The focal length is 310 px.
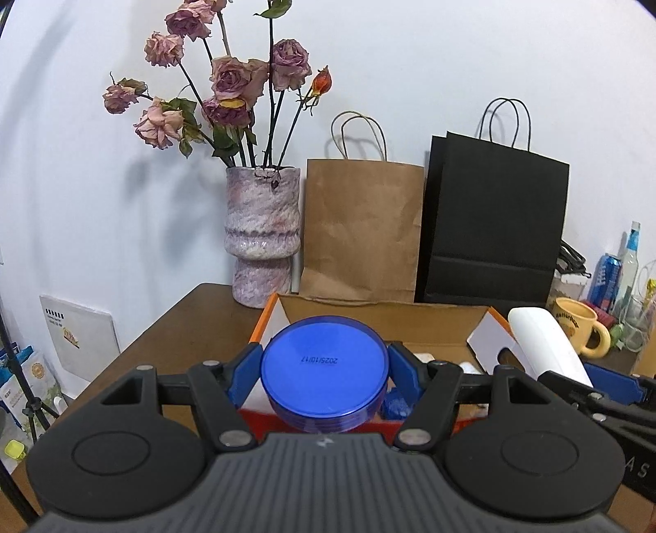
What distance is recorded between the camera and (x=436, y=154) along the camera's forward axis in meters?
0.466

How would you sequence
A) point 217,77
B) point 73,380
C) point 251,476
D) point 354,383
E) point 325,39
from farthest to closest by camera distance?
point 73,380
point 325,39
point 217,77
point 354,383
point 251,476

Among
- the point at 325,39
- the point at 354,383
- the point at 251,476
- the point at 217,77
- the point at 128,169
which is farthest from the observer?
the point at 128,169

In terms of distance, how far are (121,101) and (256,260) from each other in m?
0.384

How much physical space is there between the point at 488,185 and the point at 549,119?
280 millimetres

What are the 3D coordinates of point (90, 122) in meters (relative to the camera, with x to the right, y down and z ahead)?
(-0.615, -0.393, 0.547)

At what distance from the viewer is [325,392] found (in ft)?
0.429

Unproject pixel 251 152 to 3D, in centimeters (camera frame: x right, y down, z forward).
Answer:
(-11.5, -18.6, 43.7)

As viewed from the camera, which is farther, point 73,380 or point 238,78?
point 73,380

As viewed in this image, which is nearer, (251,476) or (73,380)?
(251,476)

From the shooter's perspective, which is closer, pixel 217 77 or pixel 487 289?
pixel 217 77

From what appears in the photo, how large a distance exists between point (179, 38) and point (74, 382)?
1.251 metres

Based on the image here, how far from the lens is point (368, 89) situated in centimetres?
49.3

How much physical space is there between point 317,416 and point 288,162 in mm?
517

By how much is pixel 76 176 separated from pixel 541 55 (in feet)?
3.867

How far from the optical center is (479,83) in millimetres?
458

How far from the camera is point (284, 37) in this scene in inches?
18.34

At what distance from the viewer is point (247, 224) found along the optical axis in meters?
0.466

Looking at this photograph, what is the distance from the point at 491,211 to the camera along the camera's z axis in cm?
44.2

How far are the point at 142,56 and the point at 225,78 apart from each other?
443mm

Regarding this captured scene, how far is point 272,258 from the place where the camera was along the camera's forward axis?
49.1cm

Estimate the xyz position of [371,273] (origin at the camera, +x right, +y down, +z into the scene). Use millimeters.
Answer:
(79, 0, 526)

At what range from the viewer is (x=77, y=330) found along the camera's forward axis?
758 millimetres
